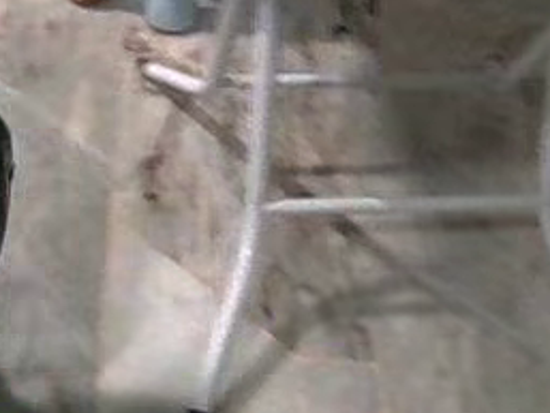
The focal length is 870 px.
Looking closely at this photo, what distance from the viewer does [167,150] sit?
1230 mm

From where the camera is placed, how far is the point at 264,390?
3.282 feet

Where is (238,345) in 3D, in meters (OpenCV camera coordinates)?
(-0.044, 0.159, 1.035)

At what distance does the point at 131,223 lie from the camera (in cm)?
113.6

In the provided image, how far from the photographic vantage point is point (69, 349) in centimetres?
100.5

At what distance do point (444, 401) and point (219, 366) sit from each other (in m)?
0.260

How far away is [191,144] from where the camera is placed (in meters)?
1.245

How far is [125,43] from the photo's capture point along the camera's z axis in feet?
4.535

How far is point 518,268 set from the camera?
3.792ft

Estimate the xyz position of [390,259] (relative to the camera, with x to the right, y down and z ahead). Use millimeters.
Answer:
(147, 66, 1143)

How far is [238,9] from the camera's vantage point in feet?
3.023

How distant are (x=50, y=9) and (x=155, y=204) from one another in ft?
1.564

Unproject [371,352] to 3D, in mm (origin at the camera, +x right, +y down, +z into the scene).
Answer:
(111, 166, 1049)

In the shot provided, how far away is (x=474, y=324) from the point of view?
1089mm
